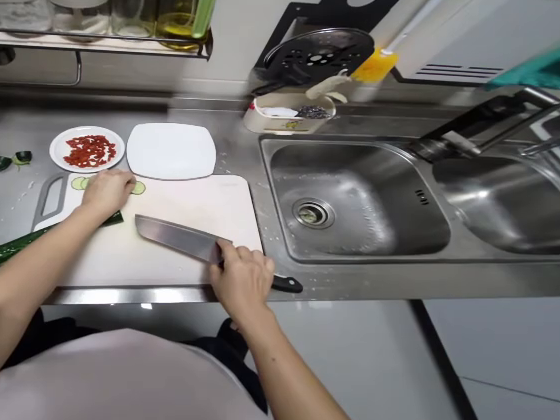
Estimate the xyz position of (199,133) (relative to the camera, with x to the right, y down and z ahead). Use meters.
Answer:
(-0.156, -0.205, 0.623)

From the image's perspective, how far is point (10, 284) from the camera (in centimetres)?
27.2

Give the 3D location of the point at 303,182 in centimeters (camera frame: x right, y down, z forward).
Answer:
(5.7, -10.0, 95.1)

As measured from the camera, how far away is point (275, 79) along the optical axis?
1.937 ft

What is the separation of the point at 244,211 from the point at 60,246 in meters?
0.340

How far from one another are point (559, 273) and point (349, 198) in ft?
1.341

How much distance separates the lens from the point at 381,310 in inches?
64.74

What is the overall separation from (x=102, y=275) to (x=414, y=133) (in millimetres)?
912

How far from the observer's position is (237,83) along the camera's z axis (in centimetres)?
64.9

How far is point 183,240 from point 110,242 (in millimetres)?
123

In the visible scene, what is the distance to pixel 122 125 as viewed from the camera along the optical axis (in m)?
0.623

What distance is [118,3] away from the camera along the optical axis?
0.317 meters

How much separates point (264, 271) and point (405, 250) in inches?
21.45

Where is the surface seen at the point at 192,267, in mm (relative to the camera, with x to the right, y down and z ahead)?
(-142, 128, 535)

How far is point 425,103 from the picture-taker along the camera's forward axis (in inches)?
35.70

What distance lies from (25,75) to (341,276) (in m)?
0.810

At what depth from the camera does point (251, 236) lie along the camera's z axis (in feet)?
1.976

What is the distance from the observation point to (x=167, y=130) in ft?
1.961
